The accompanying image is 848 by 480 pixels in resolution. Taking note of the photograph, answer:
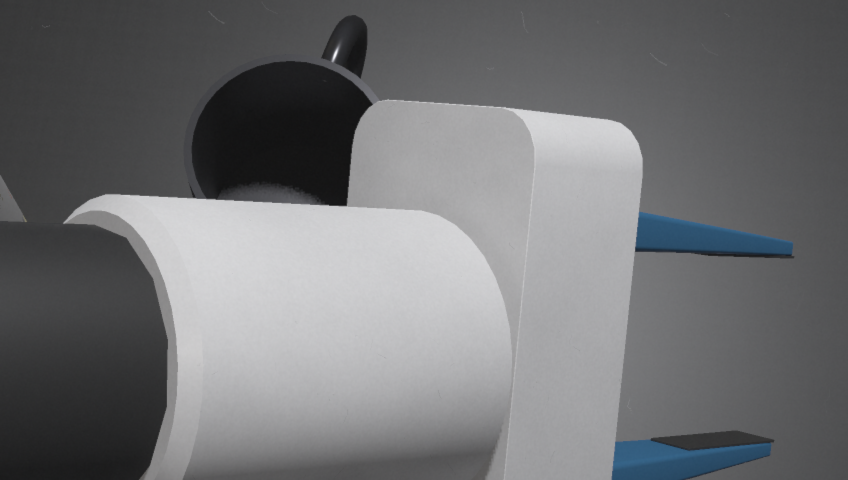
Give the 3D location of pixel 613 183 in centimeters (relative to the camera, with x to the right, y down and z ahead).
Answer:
(3.9, -1.2, 32.5)

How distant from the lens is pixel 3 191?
0.60 meters

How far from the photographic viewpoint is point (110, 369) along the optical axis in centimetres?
25.5

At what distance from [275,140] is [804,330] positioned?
235 millimetres

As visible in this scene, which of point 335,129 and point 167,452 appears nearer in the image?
point 167,452

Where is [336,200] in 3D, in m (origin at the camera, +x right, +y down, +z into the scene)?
(-0.037, -0.017, 0.659)

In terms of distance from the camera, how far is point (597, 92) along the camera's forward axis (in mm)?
685

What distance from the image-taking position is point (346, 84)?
0.60m

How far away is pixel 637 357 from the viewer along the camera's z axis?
64.3 cm

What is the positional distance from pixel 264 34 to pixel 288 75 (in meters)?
0.09

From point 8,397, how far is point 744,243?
0.21 metres

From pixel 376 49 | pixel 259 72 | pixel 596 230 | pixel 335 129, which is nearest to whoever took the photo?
pixel 596 230

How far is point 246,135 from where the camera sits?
25.25 inches

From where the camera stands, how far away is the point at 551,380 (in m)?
0.32

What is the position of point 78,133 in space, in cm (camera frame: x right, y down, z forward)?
(-14.8, -4.6, 67.1)

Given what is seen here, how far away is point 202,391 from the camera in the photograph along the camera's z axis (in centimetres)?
25.9

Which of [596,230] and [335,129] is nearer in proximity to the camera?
[596,230]

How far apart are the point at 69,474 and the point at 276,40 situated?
45.2cm

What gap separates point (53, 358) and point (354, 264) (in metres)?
0.06

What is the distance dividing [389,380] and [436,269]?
0.089ft

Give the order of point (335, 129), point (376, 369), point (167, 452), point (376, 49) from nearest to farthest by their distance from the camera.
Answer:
point (167, 452), point (376, 369), point (335, 129), point (376, 49)

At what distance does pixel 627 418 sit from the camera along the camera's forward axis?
63.4cm
